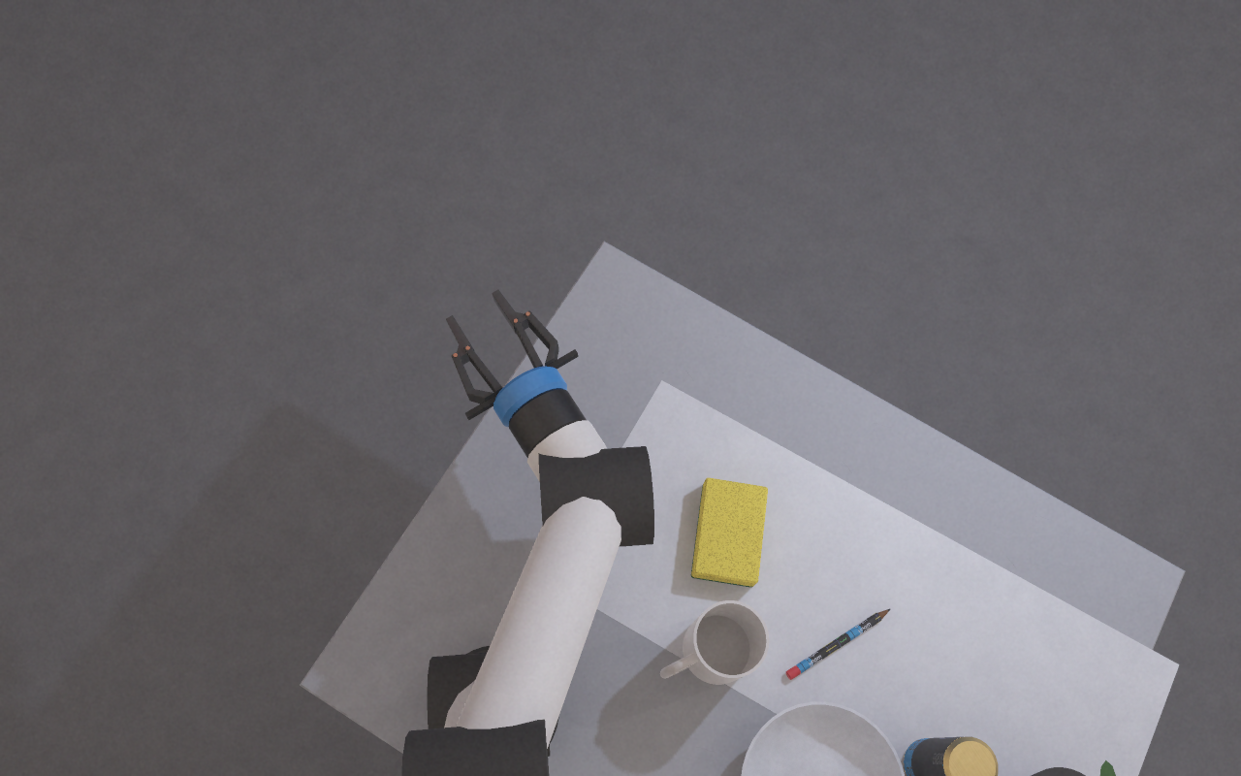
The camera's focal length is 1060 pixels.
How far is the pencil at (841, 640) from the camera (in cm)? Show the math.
Real size ≈ 13.8 cm
Edge pixels: (787, 676), (889, 609)
Size in pixels = √((889 - 787)² + (676 - 609)²) = 122 px
Distance from the camera = focal length · real size / size in pixels = 1060 · 13.8 / 122 = 119.9 cm
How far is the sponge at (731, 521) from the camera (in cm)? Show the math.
Real size ≈ 11.2 cm
Edge pixels: (724, 582), (736, 482)
Size in pixels = √((736 - 724)² + (582 - 482)²) = 101 px
Distance from the camera = focal length · real size / size in pixels = 1060 · 11.2 / 101 = 117.5 cm
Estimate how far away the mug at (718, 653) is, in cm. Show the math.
Real size ≈ 8.9 cm
Edge pixels: (702, 680), (750, 606)
Size in pixels = √((750 - 702)² + (680 - 606)²) = 88 px
Distance from the camera = focal length · real size / size in pixels = 1060 · 8.9 / 88 = 107.2 cm
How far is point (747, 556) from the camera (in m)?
1.17
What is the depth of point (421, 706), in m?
1.13
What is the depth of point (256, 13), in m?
2.18
